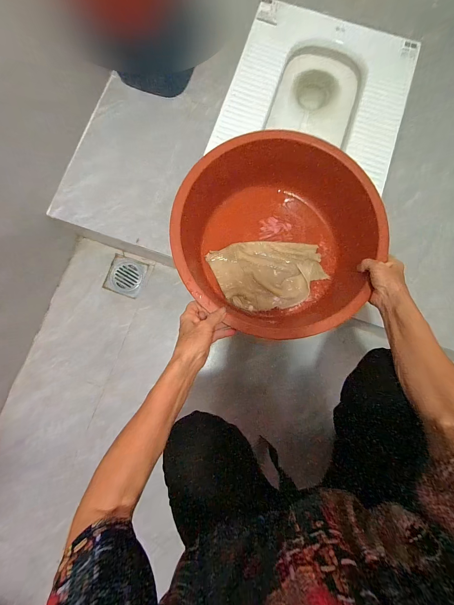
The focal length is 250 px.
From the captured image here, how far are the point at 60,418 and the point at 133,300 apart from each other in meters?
0.35

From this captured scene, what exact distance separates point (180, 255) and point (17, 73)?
557 mm

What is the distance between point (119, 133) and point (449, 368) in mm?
807

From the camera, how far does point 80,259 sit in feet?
2.28

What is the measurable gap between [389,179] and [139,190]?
634mm

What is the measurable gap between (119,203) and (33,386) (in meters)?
0.53

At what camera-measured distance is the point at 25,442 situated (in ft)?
2.09

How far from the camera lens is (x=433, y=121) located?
24.04 inches

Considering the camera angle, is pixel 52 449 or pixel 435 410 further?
pixel 52 449

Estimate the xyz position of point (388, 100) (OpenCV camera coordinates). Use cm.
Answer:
(40.7, -51.1, 59.5)

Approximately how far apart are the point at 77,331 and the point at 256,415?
1.743ft

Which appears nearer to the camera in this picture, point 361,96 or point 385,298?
point 385,298

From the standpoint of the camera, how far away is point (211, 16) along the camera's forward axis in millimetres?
681

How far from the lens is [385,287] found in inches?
15.64

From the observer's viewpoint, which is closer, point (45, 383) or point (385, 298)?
point (385, 298)

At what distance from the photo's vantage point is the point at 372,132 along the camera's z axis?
23.57 inches

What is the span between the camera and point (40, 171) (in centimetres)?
58.3

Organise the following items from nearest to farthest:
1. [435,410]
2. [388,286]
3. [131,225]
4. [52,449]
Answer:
[435,410] → [388,286] → [131,225] → [52,449]

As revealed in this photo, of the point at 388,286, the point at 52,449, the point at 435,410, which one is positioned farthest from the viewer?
the point at 52,449

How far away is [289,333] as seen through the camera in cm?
43.4

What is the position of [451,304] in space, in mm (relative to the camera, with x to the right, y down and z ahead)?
(512, 3, 567)

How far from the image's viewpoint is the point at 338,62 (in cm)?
64.0

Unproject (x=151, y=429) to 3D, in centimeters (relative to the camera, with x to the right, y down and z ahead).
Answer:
(-9.7, 16.2, 32.3)
